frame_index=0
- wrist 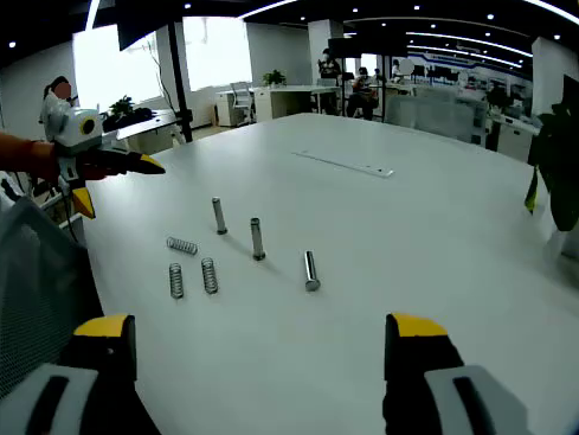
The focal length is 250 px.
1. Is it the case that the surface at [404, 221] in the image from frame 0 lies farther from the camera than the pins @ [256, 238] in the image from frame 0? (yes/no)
yes
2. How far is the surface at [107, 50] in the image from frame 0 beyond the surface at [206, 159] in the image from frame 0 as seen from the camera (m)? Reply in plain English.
Close to 2.05 m.
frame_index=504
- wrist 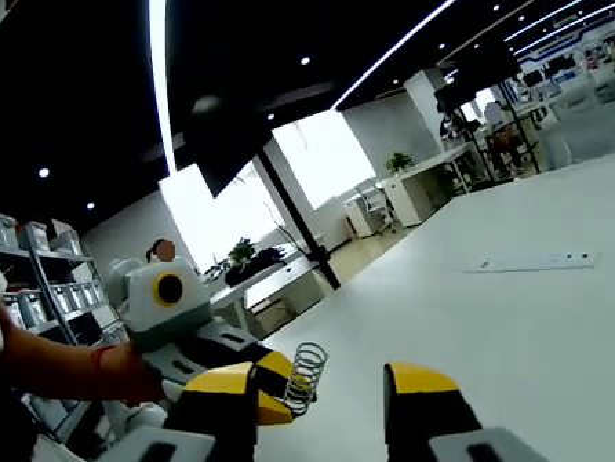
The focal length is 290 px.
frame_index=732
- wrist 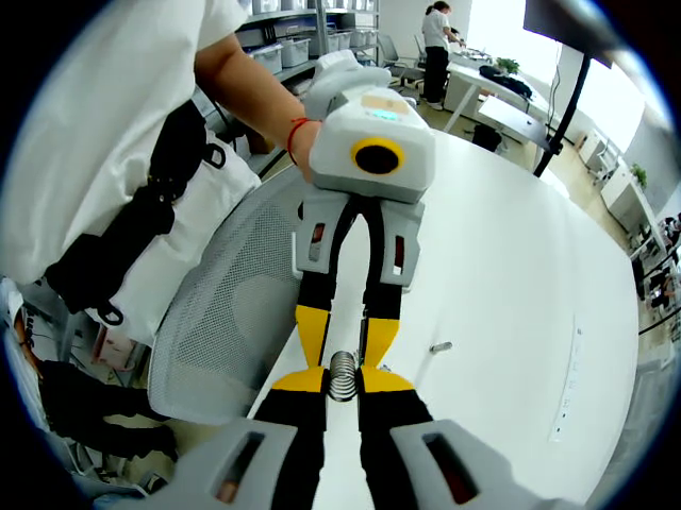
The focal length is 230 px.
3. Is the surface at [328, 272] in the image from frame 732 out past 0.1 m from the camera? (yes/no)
yes
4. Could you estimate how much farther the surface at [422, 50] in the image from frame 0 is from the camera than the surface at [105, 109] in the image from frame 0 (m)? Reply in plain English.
The surface at [422, 50] in the image from frame 0 sits 1.74 m further back.
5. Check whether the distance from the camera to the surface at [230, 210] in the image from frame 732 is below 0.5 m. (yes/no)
yes
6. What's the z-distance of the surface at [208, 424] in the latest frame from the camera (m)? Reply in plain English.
Depth: 0.22 m.
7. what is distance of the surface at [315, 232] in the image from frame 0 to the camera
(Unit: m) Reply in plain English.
0.37 m or so.
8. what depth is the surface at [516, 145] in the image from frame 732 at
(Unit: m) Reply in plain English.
1.89 m, roughly.
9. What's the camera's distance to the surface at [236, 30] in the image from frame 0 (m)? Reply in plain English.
It's about 4.40 m away.
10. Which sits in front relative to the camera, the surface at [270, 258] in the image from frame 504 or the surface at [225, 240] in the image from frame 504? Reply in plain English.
That would be the surface at [270, 258] in the image from frame 504.
